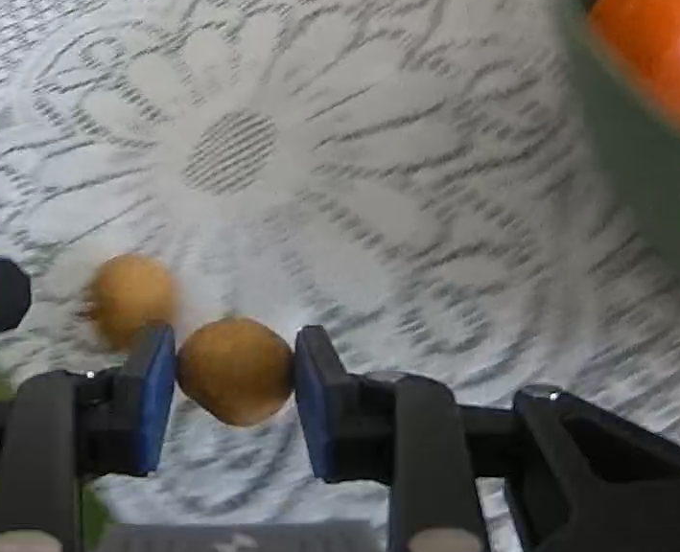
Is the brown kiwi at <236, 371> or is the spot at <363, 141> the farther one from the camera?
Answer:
the spot at <363, 141>
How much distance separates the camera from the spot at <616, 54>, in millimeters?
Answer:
141 mm
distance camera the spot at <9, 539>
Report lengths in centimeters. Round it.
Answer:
6 cm
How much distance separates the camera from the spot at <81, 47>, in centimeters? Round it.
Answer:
29 cm
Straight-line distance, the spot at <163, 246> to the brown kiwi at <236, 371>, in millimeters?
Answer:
86 mm
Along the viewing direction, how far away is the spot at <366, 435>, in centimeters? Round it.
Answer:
10 cm
